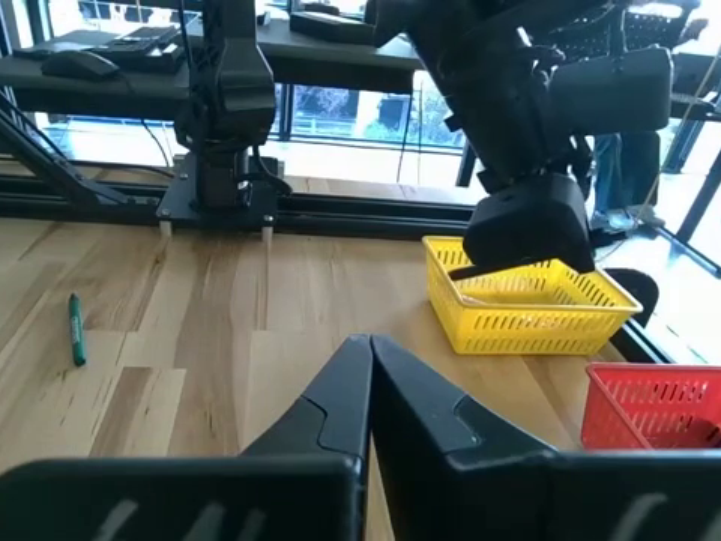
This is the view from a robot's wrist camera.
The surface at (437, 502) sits 6.1 centimetres from the camera.
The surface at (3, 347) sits 33.0 centimetres from the camera.
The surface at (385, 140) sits 355.6 centimetres from the camera.
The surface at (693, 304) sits 232.0 centimetres from the camera.
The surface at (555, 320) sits 39.5 centimetres from the camera.
